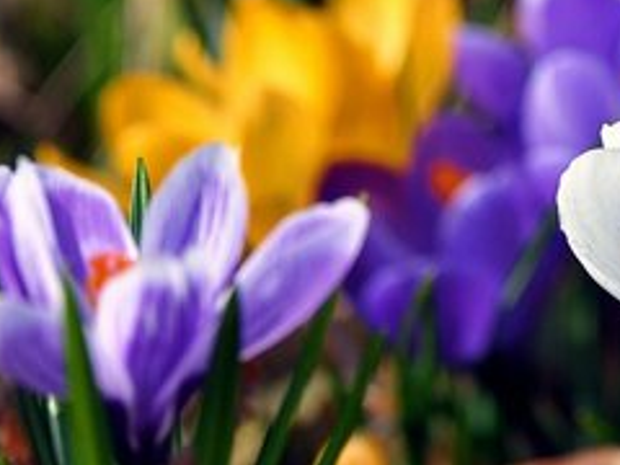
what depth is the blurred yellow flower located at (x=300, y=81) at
around 61.9 centimetres

